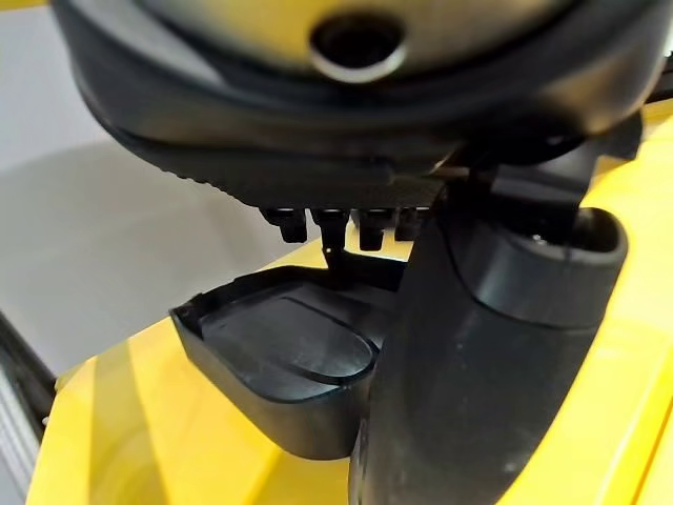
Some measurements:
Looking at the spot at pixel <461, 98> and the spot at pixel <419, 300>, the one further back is the spot at pixel <419, 300>.
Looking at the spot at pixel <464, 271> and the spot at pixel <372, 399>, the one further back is the spot at pixel <372, 399>.
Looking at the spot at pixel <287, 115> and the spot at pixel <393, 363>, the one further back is the spot at pixel <393, 363>.
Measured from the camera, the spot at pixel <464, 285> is 6.5cm away.
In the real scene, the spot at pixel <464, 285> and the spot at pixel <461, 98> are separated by 3.4cm, point to point.
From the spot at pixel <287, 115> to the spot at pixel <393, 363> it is 6.0cm.
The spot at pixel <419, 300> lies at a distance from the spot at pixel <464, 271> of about 1.4cm.
